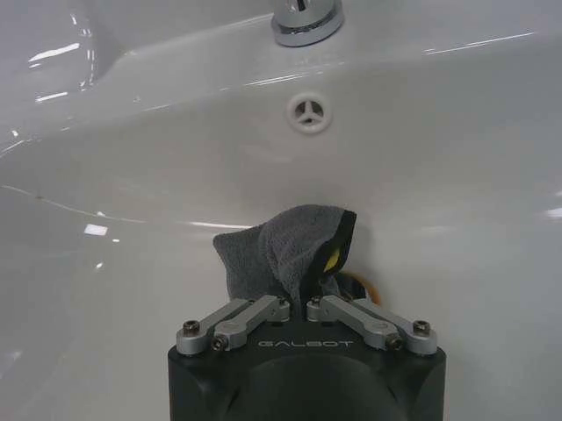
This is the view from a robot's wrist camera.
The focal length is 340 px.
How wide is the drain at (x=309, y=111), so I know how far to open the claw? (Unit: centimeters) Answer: Just about 2.9 centimeters.
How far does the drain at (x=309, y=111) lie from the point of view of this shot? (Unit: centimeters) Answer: Close to 21.9 centimeters.
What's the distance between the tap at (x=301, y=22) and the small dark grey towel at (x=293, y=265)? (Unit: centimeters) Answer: It's about 15.9 centimeters.
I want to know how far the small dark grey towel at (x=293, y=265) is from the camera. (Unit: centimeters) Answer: 17.7 centimeters from the camera.
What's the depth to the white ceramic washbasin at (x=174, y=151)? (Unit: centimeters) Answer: It's about 25.3 centimeters away.
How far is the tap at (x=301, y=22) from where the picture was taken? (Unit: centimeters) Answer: It's about 22.3 centimeters away.
